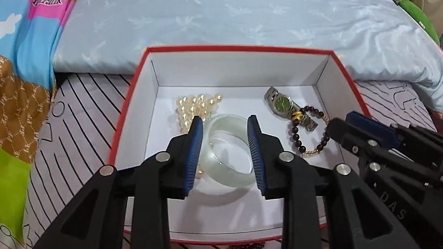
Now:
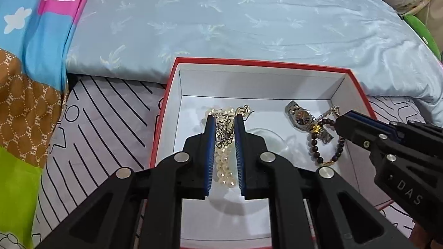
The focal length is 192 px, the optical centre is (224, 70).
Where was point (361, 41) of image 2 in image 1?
[350, 24]
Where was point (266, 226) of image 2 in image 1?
[241, 221]
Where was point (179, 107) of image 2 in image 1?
[155, 98]
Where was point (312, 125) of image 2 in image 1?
[293, 111]
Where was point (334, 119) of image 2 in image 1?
[319, 108]
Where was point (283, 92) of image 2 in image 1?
[262, 78]
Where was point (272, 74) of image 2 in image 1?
[246, 59]
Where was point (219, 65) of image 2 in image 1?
[189, 53]
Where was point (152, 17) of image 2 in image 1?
[133, 14]
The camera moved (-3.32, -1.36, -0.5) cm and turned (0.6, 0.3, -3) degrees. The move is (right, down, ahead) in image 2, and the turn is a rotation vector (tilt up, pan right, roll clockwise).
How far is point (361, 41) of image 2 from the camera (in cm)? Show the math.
Match in image 1: (350, 24)
Lens distortion: too large to triangulate
Depth ≈ 34.6 cm
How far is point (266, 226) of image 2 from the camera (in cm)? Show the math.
Match in image 1: (241, 221)
Lens distortion: too large to triangulate
Depth ≈ 13.8 cm
